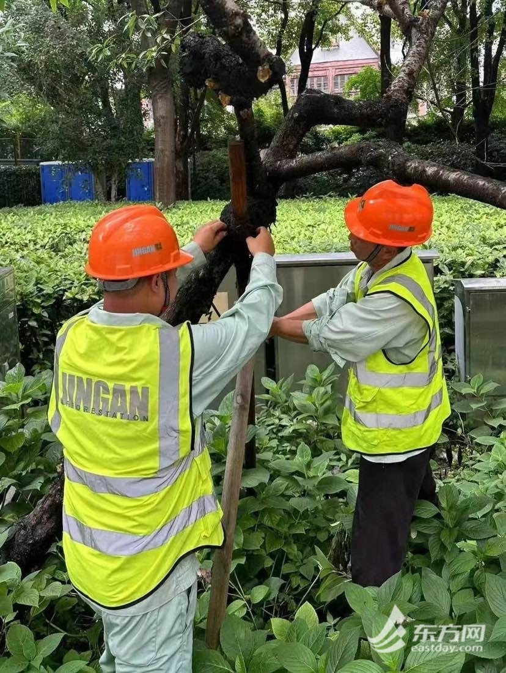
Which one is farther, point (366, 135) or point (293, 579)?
point (366, 135)

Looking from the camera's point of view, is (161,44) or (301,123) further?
(161,44)

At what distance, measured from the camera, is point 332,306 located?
2.94 metres

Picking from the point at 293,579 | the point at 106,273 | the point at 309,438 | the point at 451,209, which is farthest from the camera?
the point at 451,209

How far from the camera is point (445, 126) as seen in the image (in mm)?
22109

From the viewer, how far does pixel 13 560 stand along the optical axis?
108 inches

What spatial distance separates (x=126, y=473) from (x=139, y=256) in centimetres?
64

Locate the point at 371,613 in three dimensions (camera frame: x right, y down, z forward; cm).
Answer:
(39, 91, 210)

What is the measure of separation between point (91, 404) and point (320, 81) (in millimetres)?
39888

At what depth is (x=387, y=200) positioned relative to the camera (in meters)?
2.51

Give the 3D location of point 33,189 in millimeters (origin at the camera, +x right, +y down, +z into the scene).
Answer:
(-8318, -5542, 24141)

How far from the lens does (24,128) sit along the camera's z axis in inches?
939

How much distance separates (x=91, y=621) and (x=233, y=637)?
98cm

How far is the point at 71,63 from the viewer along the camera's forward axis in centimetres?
1446

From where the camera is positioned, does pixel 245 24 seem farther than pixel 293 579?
No

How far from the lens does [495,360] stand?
15.4 ft

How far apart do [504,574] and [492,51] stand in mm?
22656

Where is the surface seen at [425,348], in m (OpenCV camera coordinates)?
(0.70, 0.05, 2.60)

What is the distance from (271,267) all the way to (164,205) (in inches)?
475

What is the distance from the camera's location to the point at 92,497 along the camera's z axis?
1.94 meters

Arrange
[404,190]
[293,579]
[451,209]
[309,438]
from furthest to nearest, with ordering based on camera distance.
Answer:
[451,209]
[309,438]
[293,579]
[404,190]

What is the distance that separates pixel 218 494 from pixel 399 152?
183 centimetres

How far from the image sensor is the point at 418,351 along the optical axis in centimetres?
257
